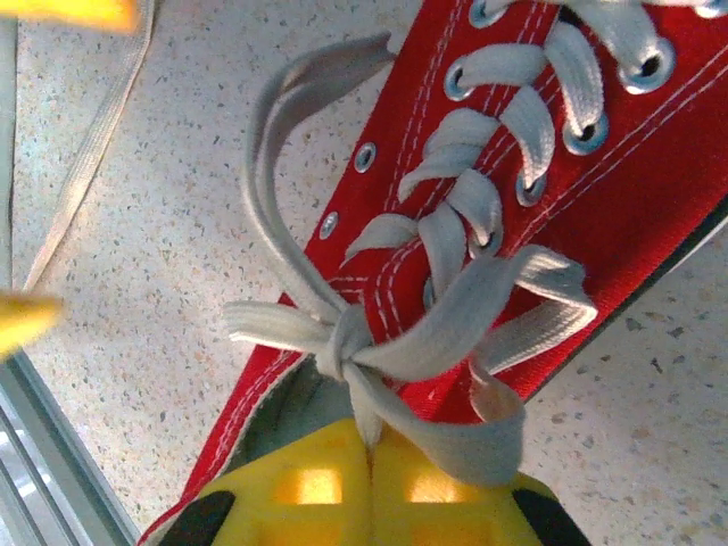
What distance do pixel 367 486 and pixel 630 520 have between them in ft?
0.328

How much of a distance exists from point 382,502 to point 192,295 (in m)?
0.162

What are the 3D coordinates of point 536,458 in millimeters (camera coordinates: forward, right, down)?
(134, 52, 55)

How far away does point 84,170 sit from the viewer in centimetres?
23.1

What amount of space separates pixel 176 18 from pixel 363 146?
0.142 metres

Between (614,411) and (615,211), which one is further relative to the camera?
(614,411)

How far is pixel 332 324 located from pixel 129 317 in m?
0.181

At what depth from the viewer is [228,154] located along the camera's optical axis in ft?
0.611

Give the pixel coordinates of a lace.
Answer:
(362, 404)

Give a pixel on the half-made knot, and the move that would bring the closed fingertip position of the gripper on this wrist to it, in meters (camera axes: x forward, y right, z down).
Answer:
[341, 347], offset (-0.017, -0.005, -0.023)

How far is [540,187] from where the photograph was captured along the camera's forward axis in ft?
0.300

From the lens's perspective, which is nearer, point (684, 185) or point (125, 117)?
point (684, 185)

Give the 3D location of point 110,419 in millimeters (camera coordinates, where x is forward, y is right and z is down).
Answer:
(233, -134, 75)

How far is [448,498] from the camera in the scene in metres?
0.070

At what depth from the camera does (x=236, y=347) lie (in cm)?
18.9

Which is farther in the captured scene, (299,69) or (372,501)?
(299,69)

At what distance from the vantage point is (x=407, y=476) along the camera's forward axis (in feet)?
0.226

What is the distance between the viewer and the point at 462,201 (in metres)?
0.083

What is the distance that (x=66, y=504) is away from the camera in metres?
0.259
